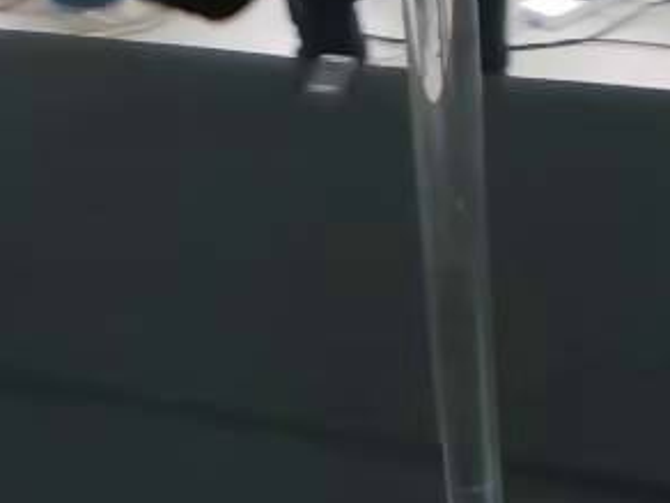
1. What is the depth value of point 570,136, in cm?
~76.9 cm
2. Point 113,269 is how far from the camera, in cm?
~65.2 cm
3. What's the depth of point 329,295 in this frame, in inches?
~25.3 in
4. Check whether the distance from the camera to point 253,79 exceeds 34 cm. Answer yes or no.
yes
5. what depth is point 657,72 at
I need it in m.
~2.543 m
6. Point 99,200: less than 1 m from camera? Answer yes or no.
yes
